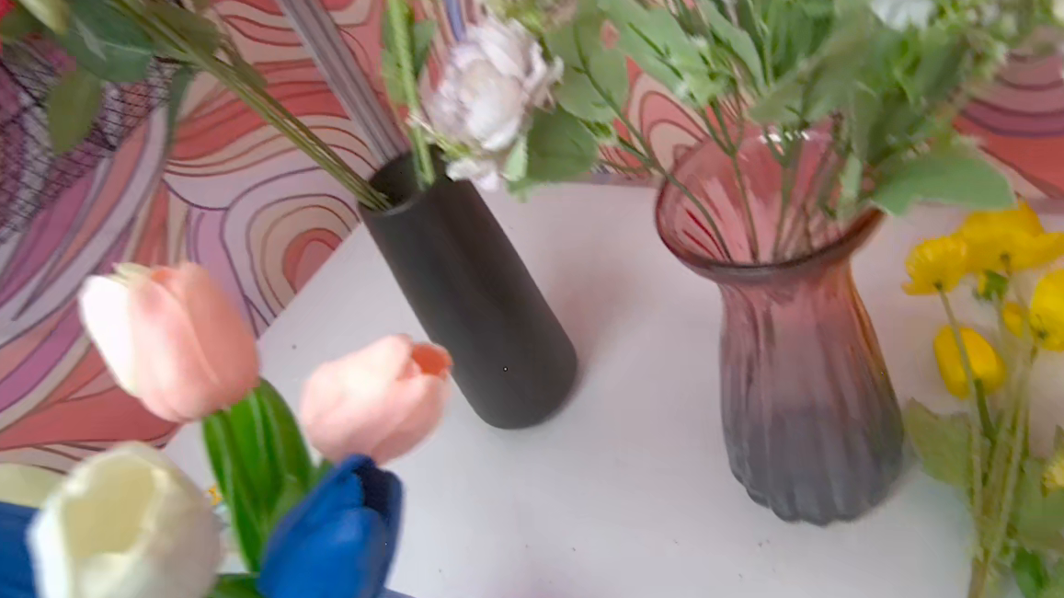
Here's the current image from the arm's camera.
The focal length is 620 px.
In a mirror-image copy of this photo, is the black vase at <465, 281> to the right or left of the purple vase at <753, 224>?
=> right
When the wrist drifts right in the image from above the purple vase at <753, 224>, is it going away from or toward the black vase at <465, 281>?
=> away from
